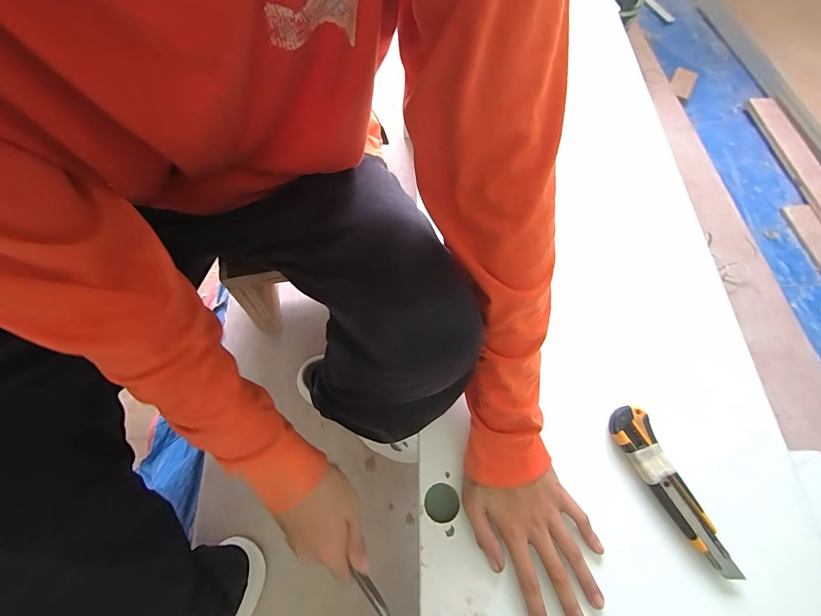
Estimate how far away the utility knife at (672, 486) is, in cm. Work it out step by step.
Opposite edges: (621, 406), (725, 578)
Physical size across the line of sight: about 19.6 cm
Size in the image = sqrt((725 - 621)^2 + (578 - 406)^2) = 201 px
Focal length: about 360 px
Distance = focal length * physical size / size in the image = 360 * 19.6 / 201 = 35.1 cm
